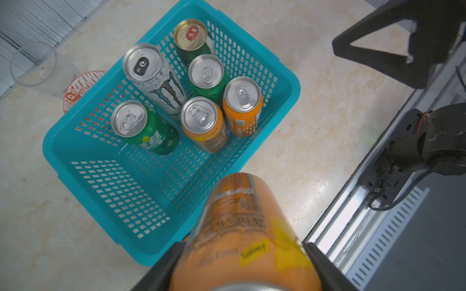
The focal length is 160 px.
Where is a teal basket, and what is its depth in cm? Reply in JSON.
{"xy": [50, 141], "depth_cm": 24.8}
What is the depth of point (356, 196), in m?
0.334
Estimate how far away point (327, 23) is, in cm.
39.2
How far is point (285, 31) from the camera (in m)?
0.389
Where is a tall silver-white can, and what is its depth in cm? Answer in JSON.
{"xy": [155, 80], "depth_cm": 22.0}
